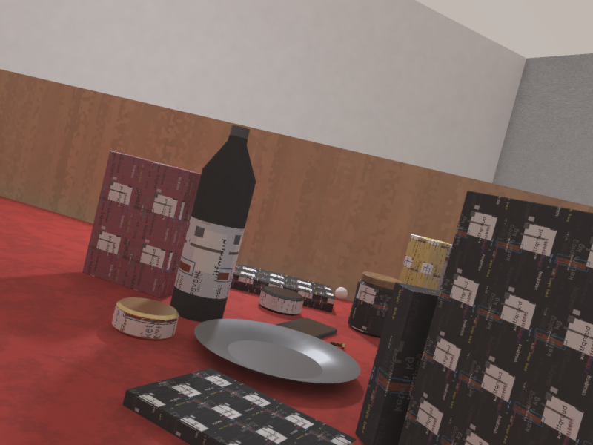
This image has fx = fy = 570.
Input: For this image, determine the depth of the bottle at column 215, row 231.
1. 87.6 centimetres
2. 132.8 centimetres
Output: 1.
Input: depth of the can at column 281, row 300
1. 529.8 centimetres
2. 106.7 centimetres
3. 310.5 centimetres
4. 182.0 centimetres
Output: 2.
Input: Which is the closer of the two, the surface at column 356, row 212 or the book at column 262, row 278?
1. the surface at column 356, row 212
2. the book at column 262, row 278
Output: 2.
Input: How far from the camera would you say the surface at column 509, row 412 is?
1. 10.5 centimetres
2. 93.1 centimetres
3. 45.0 centimetres
4. 21.7 centimetres
Output: 3.
Input: What distance separates the surface at column 251, row 324 from the camera?
1. 88.5 centimetres
2. 20.3 centimetres
3. 54.1 centimetres
4. 33.1 centimetres
Output: 1.
